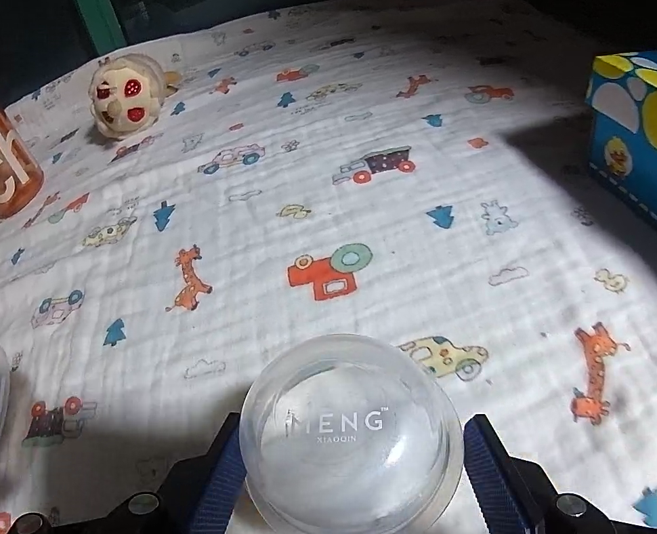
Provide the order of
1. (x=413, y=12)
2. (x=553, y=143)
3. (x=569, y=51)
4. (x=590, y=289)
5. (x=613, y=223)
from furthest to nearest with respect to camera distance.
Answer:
(x=413, y=12), (x=569, y=51), (x=553, y=143), (x=613, y=223), (x=590, y=289)

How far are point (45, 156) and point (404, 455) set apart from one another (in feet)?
1.84

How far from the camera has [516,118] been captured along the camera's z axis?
0.29m

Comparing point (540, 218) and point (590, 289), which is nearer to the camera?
point (590, 289)

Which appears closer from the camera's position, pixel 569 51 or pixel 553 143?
pixel 553 143

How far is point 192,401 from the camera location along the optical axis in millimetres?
181

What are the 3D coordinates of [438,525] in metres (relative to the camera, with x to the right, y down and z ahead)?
(0.039, 0.092, 0.125)

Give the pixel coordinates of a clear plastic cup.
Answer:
(351,447)

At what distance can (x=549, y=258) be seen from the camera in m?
0.20

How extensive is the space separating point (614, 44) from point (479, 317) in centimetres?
50.2

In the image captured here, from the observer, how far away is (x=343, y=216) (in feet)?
0.80

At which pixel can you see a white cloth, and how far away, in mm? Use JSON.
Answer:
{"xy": [354, 183], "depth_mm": 263}

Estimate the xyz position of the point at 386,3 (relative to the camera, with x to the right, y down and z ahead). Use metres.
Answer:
(0.078, -0.397, 0.530)

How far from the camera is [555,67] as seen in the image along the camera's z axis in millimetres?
352

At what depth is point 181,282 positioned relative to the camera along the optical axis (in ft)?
0.77

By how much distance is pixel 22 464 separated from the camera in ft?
0.56

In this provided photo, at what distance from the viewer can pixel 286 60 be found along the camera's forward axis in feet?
1.46

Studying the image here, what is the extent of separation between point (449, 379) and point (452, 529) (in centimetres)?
6.3

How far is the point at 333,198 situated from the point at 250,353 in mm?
111
